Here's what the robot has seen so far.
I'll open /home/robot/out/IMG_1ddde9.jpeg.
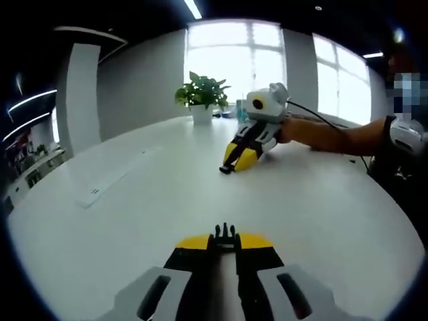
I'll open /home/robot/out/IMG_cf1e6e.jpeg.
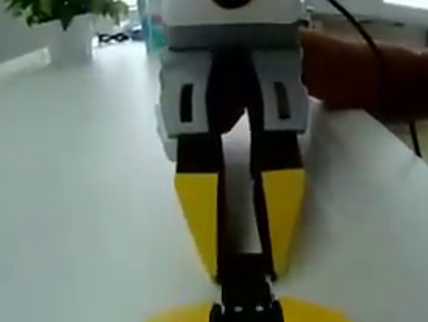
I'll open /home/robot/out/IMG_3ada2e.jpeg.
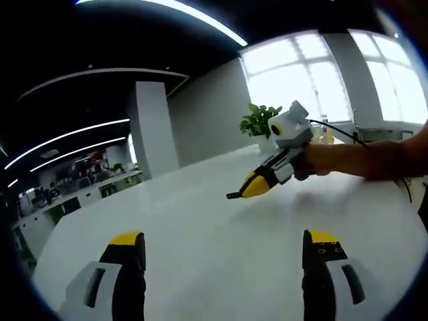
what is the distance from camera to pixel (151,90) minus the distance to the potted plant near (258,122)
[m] 1.317 meters
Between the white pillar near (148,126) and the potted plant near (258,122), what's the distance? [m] 2.129 meters
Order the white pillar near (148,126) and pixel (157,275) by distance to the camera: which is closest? Pixel (157,275)
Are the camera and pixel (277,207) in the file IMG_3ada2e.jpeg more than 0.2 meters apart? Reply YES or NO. YES
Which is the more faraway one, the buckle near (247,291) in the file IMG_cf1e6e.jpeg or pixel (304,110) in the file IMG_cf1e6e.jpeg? Pixel (304,110) in the file IMG_cf1e6e.jpeg
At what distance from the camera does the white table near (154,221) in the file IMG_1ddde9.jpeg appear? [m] 0.145 meters
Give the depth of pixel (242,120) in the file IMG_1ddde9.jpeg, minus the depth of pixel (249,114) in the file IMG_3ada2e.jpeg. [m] -1.507 meters
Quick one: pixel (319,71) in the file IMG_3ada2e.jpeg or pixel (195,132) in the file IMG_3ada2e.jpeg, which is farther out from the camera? Pixel (195,132) in the file IMG_3ada2e.jpeg
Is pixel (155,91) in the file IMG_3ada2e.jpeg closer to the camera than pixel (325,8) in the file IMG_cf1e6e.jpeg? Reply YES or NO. NO
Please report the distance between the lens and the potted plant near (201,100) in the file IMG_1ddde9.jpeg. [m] 0.757 meters
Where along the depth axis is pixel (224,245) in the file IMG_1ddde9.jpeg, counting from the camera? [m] 0.115 meters
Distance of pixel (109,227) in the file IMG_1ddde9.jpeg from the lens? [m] 0.124 meters
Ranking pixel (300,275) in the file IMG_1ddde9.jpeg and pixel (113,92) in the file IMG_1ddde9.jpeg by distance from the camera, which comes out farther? Pixel (113,92) in the file IMG_1ddde9.jpeg
